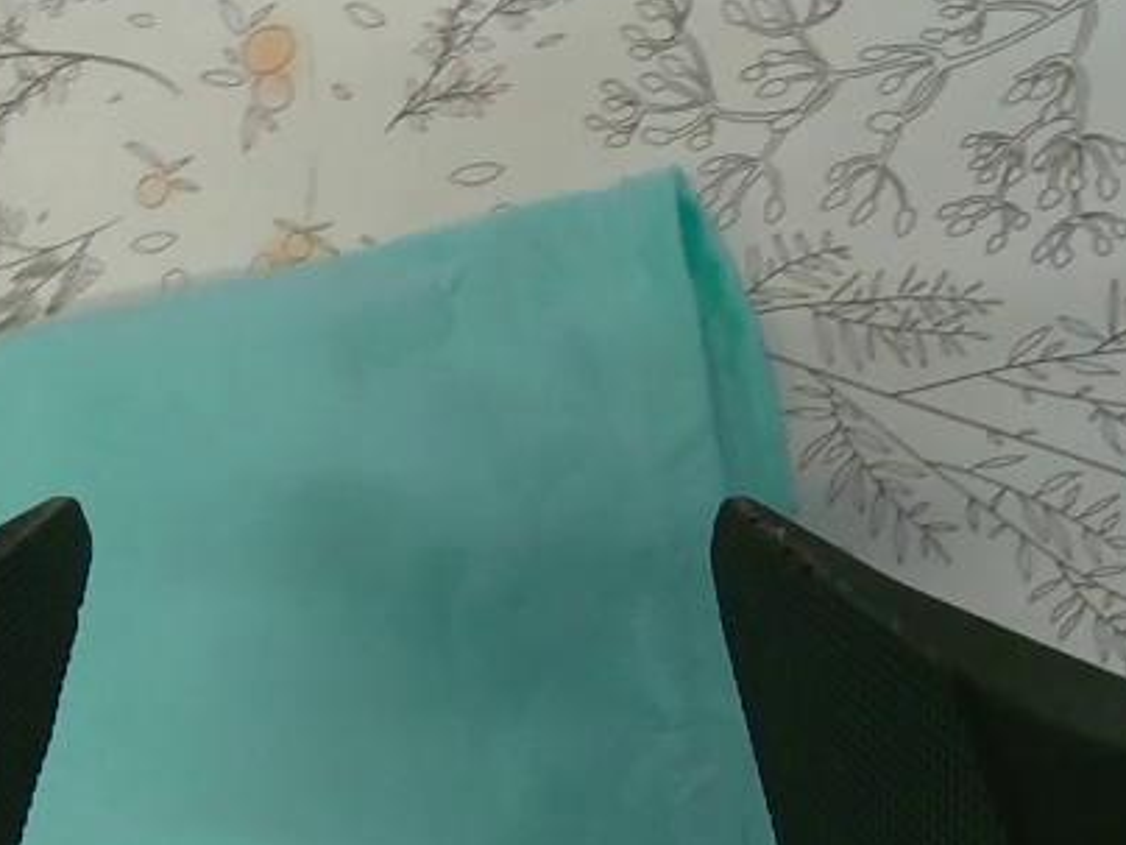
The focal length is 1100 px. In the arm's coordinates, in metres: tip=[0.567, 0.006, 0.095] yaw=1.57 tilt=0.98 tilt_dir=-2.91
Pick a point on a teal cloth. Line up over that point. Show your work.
Teal cloth: pixel (402, 765)
Where the gripper would land: (527, 499)
Error right in the image ≈ -0.027 m
Error up in the image ≈ -0.057 m
Image right, in the arm's axes = (cos(yaw), sin(yaw)) = (cos(1.57), sin(1.57)) = (0.001, 1.000)
Image up, in the arm's axes = (-sin(yaw), cos(yaw)) = (-1.000, 0.001)
Move = error right * image right + error up * image up = -0.027 * (0.001, 1.000) + (-0.057) * (-1.000, 0.001) = (0.057, -0.027) m
Target = tip + move = (0.567, 0.006) + (0.057, -0.027) = (0.624, -0.021) m
Distance to move = sqrt(0.057^2 + (-0.027)^2) = 0.063 m
Lined up to begin with (within 0.02 m)? 0.063 >= 0.02, so no
